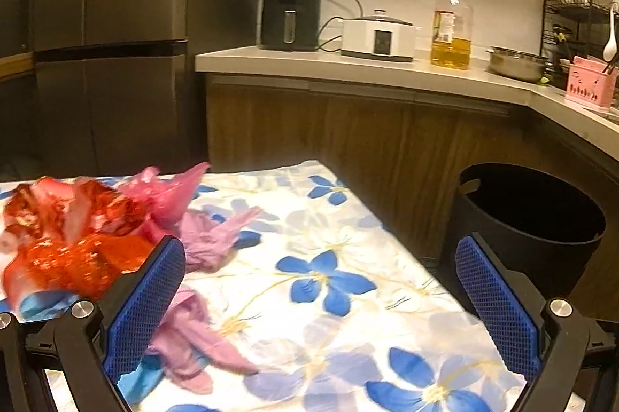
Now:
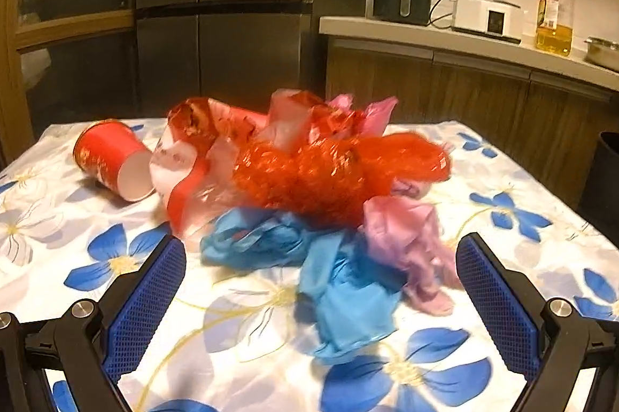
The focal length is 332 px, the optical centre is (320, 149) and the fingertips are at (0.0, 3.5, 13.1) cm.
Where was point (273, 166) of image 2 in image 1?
[47, 262]
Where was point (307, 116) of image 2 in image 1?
[89, 206]
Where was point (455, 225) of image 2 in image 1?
[241, 302]
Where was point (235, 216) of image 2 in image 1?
[33, 300]
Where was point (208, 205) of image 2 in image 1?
[24, 286]
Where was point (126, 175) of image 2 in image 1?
out of view
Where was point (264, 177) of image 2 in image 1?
[41, 271]
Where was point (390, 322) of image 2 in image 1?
[147, 395]
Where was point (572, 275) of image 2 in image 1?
[372, 356]
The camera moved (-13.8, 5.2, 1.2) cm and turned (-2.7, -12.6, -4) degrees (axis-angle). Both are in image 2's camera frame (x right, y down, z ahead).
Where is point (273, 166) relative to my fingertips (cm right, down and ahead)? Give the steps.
Match in image 1: (47, 262)
Lens distortion: too large to triangulate
Depth by eye ≈ 21.1 cm
Right of the camera = (x - centre x) · depth / focal length = (273 - 320) · 21.1 / 332 = -3.0 cm
Down from the camera = (y - centre y) · depth / focal length = (166 - 149) · 21.1 / 332 = 1.1 cm
Offset = (right, down, depth) - fingertips = (-3.0, 1.1, 21.1) - (0.0, 3.5, 13.1) = (-3.0, -2.4, 8.0) cm
Between the fingers? no
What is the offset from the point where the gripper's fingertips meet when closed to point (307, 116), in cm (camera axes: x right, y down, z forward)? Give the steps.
Match in image 1: (89, 206)
Lens distortion: too large to triangulate
Depth by eye ≈ 26.5 cm
Right of the camera = (x - centre x) · depth / focal length = (307 - 320) · 26.5 / 332 = -1.0 cm
Down from the camera = (y - centre y) · depth / focal length = (116 - 149) · 26.5 / 332 = -2.6 cm
Offset = (right, down, depth) - fingertips = (-1.0, -2.6, 26.5) - (0.0, 3.5, 13.1) = (-1.0, -6.1, 13.4) cm
Between the fingers? no
